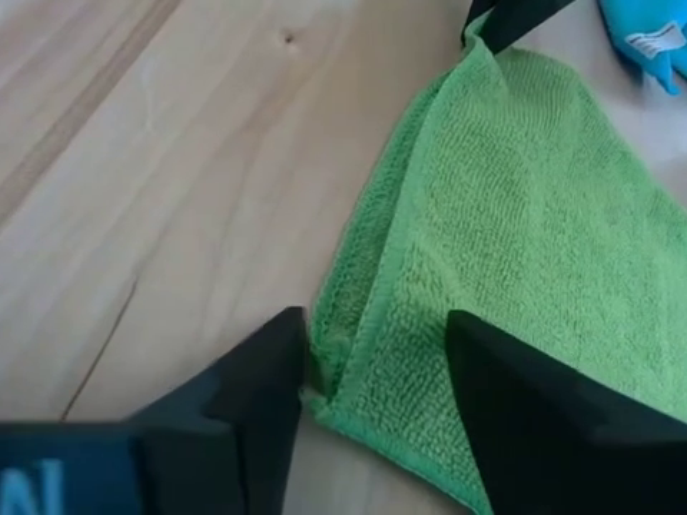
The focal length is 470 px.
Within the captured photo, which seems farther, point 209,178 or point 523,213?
point 523,213

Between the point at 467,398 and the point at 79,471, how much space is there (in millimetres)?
75

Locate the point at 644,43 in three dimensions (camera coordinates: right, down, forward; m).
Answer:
(0.167, -0.118, 0.257)

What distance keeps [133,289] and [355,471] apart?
60 mm

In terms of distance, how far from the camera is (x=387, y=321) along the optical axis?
11.1 centimetres

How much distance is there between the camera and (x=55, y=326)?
0.082 m

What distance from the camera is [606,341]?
0.172 m

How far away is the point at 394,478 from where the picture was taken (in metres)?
0.105

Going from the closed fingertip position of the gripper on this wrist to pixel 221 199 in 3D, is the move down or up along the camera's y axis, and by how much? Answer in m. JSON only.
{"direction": "up", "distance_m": 0.031}

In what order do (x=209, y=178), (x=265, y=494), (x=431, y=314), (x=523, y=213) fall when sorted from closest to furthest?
(x=265, y=494), (x=209, y=178), (x=431, y=314), (x=523, y=213)

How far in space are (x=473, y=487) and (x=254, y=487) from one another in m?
0.067

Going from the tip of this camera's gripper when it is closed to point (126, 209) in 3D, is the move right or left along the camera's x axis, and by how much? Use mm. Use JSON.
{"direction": "left", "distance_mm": 49}

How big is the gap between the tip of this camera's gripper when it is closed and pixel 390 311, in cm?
0.7

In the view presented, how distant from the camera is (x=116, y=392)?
82mm

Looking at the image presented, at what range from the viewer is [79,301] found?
3.35 inches

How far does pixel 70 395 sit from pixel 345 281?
6.1cm

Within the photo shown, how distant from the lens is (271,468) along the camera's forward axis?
7.9 centimetres

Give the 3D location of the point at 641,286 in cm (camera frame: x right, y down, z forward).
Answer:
(12.9, 1.3, 20.1)

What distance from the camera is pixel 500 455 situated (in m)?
0.079

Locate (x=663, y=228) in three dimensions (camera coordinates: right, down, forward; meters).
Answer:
(0.157, -0.014, 0.229)

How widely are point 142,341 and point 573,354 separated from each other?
0.136 metres

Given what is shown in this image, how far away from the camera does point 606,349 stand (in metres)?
0.170

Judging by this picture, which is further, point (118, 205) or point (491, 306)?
point (491, 306)

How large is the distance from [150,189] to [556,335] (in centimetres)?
13.1

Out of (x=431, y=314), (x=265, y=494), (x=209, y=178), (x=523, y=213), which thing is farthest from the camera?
(x=523, y=213)

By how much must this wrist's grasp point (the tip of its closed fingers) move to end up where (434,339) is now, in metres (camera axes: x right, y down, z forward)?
(0.016, 0.003, 0.009)
